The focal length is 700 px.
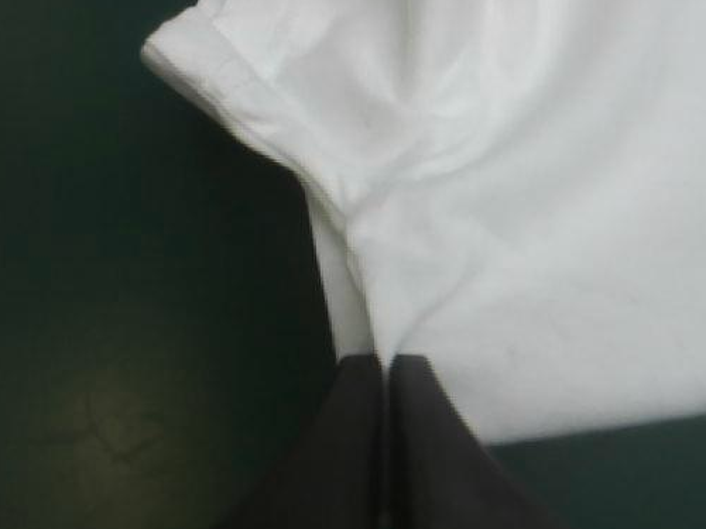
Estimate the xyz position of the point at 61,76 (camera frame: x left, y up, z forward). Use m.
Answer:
(0.085, 0.055, 0.206)

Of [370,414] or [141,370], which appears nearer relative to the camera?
[370,414]

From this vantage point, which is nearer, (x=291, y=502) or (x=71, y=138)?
(x=291, y=502)

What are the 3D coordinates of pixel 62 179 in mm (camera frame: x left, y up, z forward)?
(83, 25, 205)

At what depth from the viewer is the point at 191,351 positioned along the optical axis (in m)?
0.200

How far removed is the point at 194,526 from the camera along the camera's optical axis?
0.645 feet

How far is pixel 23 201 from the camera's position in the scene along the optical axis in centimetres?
20.6

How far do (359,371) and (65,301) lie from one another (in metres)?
0.126

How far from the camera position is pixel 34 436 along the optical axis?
0.201m

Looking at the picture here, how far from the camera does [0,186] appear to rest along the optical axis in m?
0.206

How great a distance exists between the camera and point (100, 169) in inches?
8.06

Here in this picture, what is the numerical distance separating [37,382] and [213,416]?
0.165 feet

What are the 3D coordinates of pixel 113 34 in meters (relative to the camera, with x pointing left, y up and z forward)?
(0.070, 0.068, 0.206)

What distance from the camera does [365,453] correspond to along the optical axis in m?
0.088

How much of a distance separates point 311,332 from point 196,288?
0.035 metres

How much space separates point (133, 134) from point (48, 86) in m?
0.029

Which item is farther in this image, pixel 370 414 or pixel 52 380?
pixel 52 380

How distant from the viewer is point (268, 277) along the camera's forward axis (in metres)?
0.200

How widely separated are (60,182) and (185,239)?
40mm

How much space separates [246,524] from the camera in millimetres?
72

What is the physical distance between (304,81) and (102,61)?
64mm
